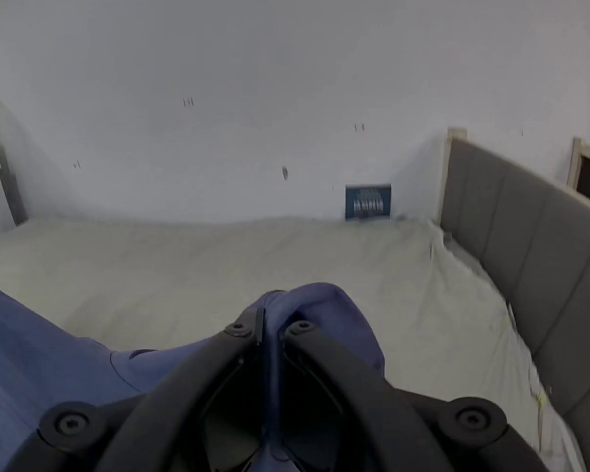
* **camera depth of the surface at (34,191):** 1.08 metres
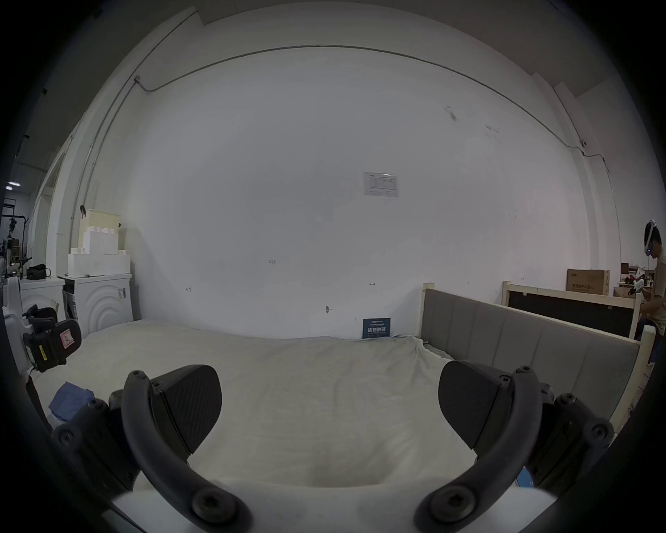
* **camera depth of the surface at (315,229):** 1.17 metres
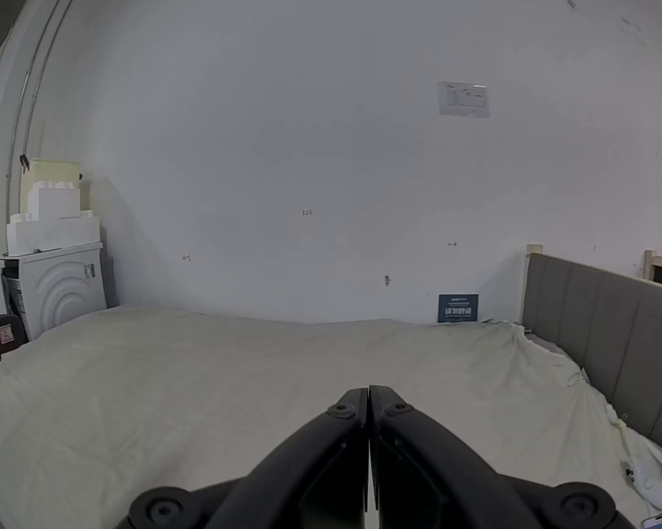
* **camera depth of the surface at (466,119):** 1.05 metres
